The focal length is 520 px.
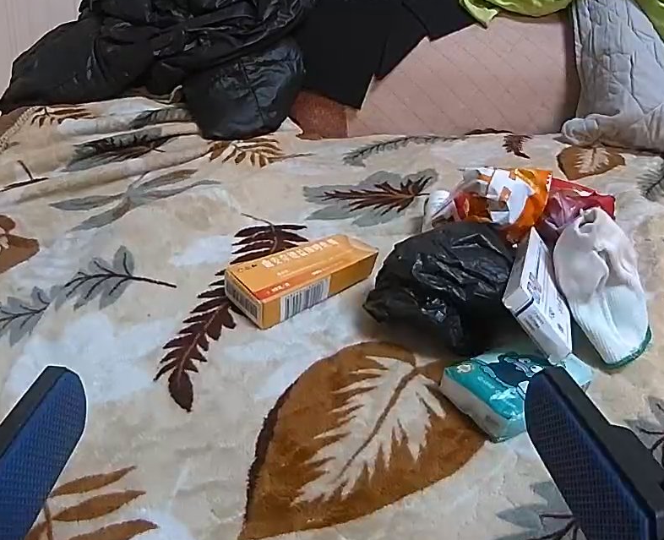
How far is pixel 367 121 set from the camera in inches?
29.91

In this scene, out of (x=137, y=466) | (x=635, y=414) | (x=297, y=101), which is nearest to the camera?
(x=137, y=466)

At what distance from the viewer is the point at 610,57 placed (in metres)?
0.676

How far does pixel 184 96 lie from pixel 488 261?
1.814ft

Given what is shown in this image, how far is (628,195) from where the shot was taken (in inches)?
19.82

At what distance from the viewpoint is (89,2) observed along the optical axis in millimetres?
743

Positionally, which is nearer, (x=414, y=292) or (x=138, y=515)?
(x=138, y=515)

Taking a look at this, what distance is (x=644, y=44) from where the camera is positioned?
66.0 centimetres

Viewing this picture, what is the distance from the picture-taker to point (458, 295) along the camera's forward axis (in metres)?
0.310

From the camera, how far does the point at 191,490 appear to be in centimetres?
22.1

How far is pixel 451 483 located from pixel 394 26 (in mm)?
700

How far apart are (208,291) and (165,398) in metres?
0.117

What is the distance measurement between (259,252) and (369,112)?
1.363ft

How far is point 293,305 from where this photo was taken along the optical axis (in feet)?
1.142

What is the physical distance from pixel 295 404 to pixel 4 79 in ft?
3.434

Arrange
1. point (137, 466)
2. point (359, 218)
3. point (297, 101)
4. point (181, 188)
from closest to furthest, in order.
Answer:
1. point (137, 466)
2. point (359, 218)
3. point (181, 188)
4. point (297, 101)

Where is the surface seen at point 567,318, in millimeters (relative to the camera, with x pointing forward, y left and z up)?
(293, -143, -31)

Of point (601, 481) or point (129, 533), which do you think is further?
point (129, 533)

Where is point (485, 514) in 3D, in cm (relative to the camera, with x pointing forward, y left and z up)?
(21.3, -7.1, -11.3)

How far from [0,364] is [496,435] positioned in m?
0.297

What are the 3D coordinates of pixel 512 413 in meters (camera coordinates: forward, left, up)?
(0.244, -0.090, -0.073)

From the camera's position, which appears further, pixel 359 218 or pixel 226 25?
pixel 226 25

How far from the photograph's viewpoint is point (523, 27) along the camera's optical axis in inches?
30.23
